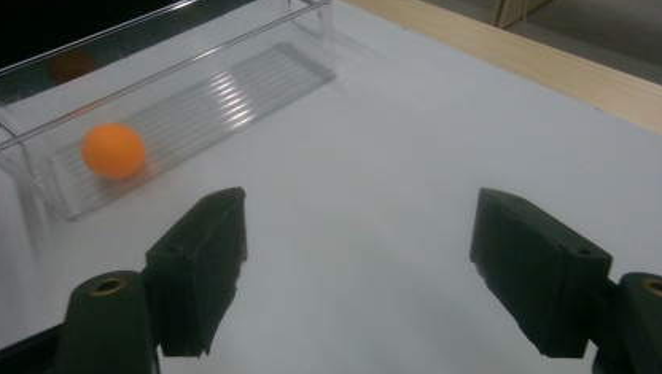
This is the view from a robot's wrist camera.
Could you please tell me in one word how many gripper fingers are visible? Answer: Two
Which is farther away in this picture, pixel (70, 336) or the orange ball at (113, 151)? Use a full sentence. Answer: Comparing how far pixel (70, 336) and the orange ball at (113, 151) are from the camera, the farther is the orange ball at (113, 151).
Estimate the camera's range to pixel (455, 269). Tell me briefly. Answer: Pixel (455, 269) appears at a camera distance of 20.1 cm.
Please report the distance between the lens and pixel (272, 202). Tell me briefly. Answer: The camera depth at pixel (272, 202) is 24.4 cm.
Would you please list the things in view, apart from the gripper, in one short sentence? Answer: There is an orange ball and a clear plastic tray on a white surface with a wooden edge.
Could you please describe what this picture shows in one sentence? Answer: Two dark gripper fingers are held apart over a white tabletop, with an orange ball resting in a clear, ridged plastic tray at the upper left.
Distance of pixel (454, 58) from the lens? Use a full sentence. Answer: Relative to the camera, pixel (454, 58) sits at a depth of 33.3 cm.
